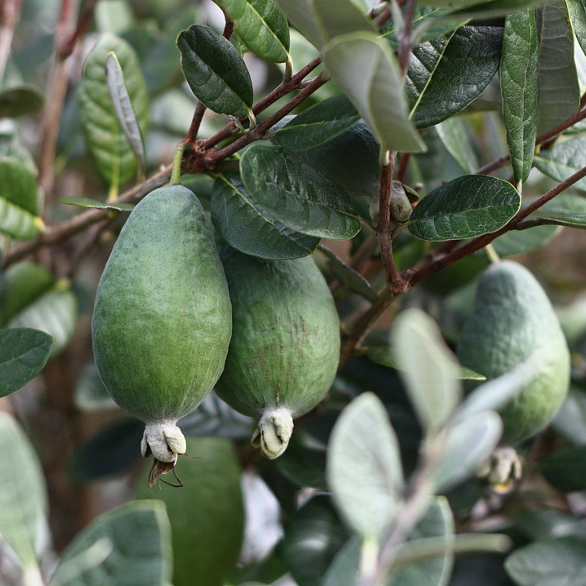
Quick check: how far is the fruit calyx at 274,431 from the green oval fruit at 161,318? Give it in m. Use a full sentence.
The 3D distance between the fruit calyx at 274,431 and the green oval fruit at 161,318 comes to 0.048 meters.
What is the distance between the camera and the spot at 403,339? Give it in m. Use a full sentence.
The distance between the camera and the spot at 403,339 comes out to 0.220 meters.
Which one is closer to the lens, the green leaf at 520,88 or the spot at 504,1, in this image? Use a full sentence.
Of the green leaf at 520,88 and the spot at 504,1, the lower depth value goes to the spot at 504,1.
